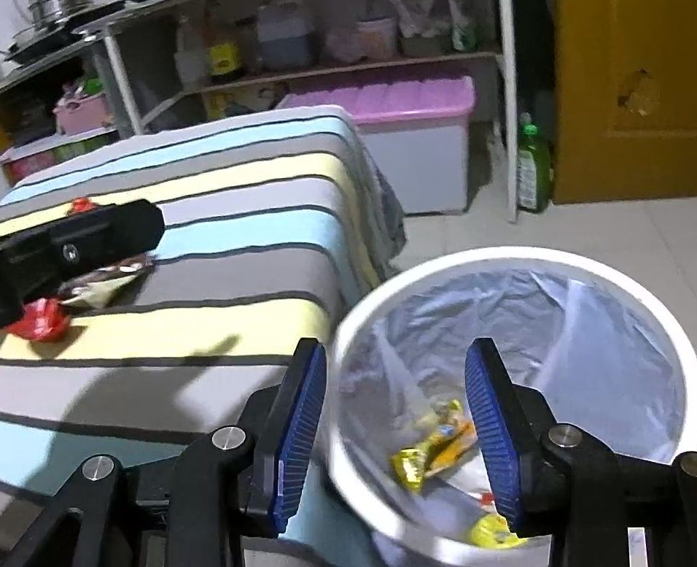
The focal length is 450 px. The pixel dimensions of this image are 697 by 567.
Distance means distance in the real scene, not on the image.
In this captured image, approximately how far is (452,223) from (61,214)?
945 mm

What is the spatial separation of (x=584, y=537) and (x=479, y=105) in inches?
55.91

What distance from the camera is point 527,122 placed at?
103.9cm

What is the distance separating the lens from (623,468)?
0.07 meters

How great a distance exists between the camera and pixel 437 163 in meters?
1.08

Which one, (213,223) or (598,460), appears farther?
(213,223)

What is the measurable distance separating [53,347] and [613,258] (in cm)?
108.5

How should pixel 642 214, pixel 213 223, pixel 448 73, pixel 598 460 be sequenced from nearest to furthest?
pixel 598 460 < pixel 213 223 < pixel 642 214 < pixel 448 73

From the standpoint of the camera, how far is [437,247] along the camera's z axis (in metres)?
1.11

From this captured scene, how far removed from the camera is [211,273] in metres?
0.32

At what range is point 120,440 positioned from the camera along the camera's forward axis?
21.7 cm

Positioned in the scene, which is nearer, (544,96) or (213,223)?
(213,223)

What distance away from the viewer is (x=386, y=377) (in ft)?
1.14

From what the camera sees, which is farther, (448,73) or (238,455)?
(448,73)

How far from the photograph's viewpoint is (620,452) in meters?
0.27

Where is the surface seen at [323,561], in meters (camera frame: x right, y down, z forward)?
(-0.015, 0.130, 0.181)

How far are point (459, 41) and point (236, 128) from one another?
0.84 meters

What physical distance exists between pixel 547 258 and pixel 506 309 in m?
0.06

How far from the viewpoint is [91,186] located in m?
0.51

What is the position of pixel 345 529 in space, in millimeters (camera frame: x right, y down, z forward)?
(-4, 134, 219)

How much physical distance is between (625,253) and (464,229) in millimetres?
426

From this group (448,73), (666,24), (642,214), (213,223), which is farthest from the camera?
(448,73)

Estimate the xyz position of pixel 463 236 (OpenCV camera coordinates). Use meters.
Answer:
(0.294, -0.120, 1.122)
